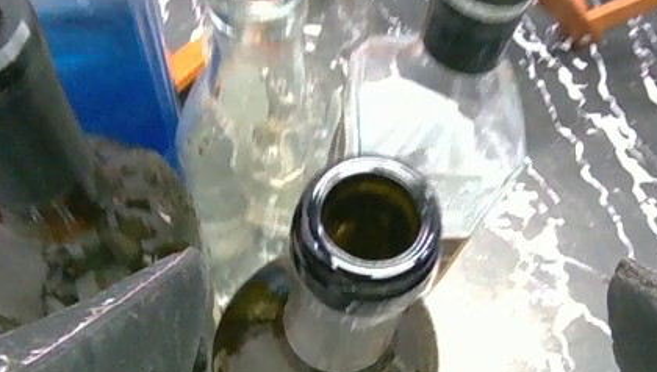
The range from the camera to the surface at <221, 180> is 10.0 inches.
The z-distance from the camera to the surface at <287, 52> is 8.4 inches.
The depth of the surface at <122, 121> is 10.0 inches.
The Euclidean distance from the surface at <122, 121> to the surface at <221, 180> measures 1.6 inches.
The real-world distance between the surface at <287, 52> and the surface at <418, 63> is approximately 1.7 inches.
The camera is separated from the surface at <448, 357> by 16.0 inches.
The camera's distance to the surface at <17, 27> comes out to 5.2 inches.
